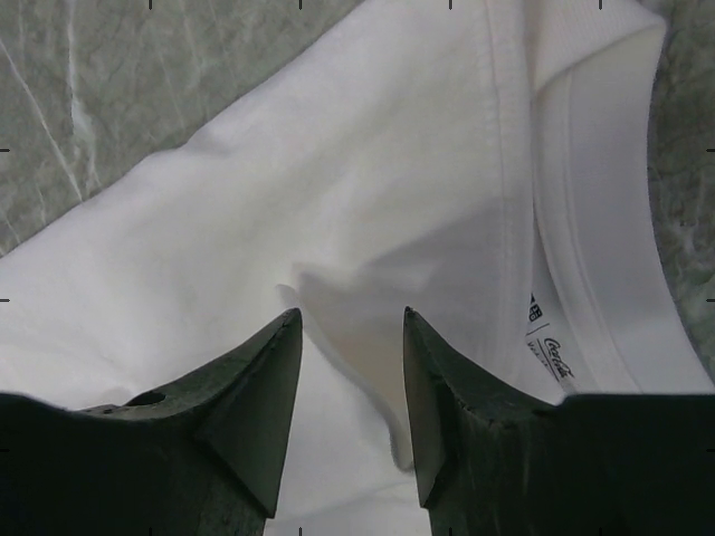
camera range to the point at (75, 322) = 27.3 cm.
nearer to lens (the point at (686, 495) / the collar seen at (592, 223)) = The point at (686, 495).
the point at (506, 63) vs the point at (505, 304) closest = The point at (506, 63).
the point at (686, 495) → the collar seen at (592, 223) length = 11.6 cm.
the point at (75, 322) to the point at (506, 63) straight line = 28.4 cm.
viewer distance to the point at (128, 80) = 18.0 cm.
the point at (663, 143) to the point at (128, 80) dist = 19.4 cm.
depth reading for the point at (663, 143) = 11.7 cm.
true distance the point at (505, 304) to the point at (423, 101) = 7.5 cm.
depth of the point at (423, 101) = 12.8 cm.
